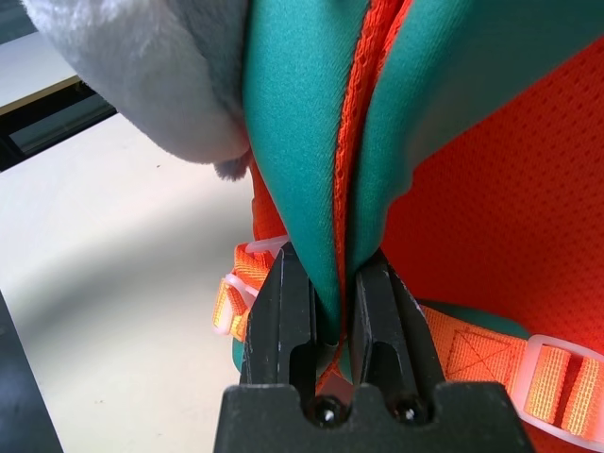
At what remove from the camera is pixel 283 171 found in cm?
9.1

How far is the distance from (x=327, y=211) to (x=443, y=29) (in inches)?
1.70

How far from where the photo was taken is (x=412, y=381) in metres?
0.07

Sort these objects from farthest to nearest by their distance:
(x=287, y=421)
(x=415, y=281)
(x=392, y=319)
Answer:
1. (x=415, y=281)
2. (x=392, y=319)
3. (x=287, y=421)

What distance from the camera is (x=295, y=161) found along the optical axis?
0.09 metres

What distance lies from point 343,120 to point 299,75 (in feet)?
0.05

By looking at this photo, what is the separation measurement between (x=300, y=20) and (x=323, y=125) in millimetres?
22

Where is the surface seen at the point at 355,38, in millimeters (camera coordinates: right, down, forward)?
(11, -36, 71)

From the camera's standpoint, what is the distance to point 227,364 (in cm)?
24.8

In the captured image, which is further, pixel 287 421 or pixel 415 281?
pixel 415 281

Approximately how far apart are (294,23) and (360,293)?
63mm

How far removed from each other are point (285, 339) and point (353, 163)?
41 mm

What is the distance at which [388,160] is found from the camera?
0.08 meters

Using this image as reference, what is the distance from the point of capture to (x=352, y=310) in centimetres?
9.9

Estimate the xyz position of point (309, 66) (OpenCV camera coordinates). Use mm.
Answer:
(3, -33, 77)

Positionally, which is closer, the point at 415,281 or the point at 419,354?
the point at 419,354

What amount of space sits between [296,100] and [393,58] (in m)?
0.02

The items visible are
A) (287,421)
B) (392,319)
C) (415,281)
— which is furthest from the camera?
(415,281)

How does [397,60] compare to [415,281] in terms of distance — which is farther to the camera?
[415,281]

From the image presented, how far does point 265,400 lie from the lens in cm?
6.3

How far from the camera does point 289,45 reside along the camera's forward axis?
79mm

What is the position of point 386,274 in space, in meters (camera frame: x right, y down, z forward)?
(0.023, 0.013, 0.097)

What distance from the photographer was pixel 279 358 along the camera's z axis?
0.07m
